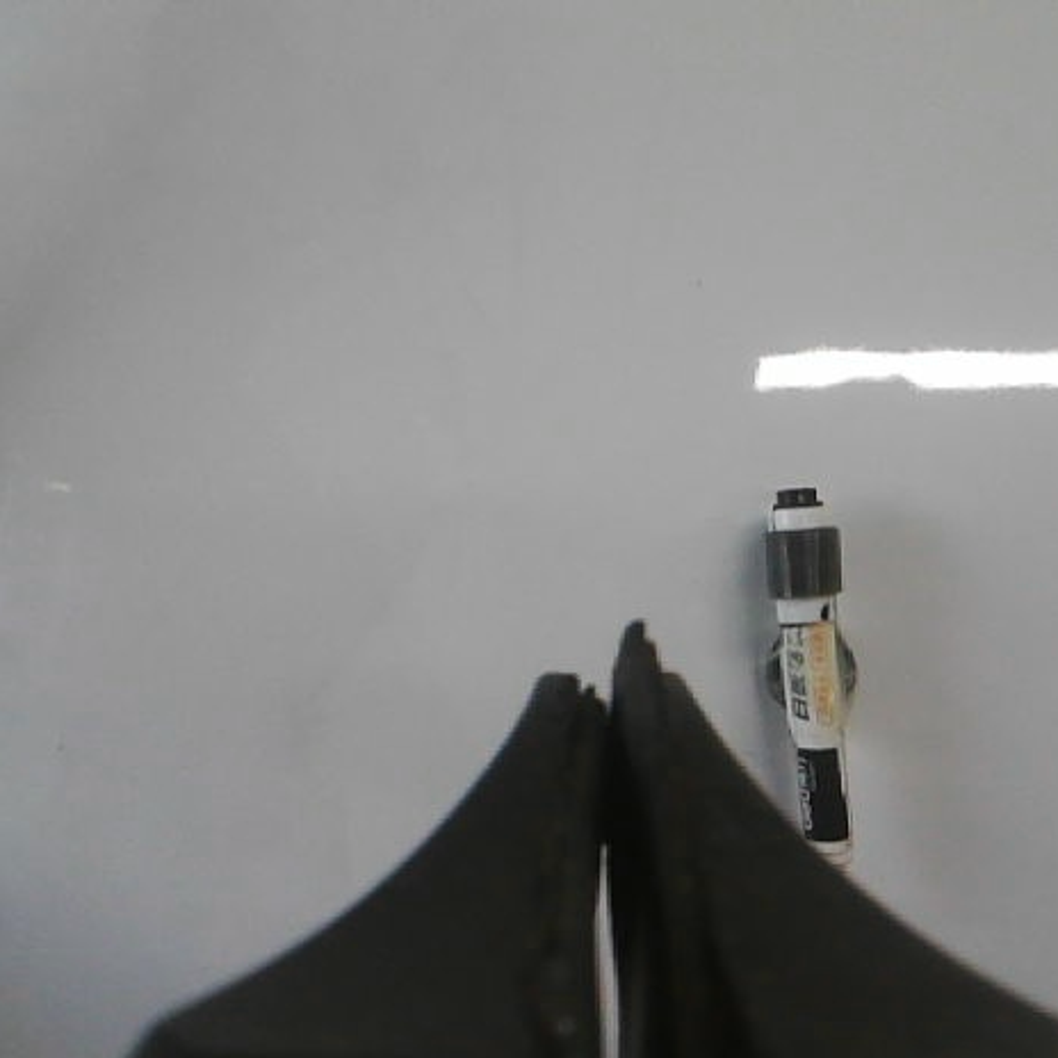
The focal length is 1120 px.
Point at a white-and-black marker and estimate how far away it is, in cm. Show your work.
Position in the image: (812, 666)
Endpoints: (769, 678), (853, 676)
Size in the image = √((853 − 769)² + (678 − 676)²) = 84 px
Real size ≈ 2.7 cm
Distance from the camera = focal length × real size ÷ size in the image = 1120 × 2.7 ÷ 84 = 36.0 cm
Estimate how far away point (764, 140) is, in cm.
37.3
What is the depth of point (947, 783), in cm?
37.0
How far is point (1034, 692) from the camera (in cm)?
36.7
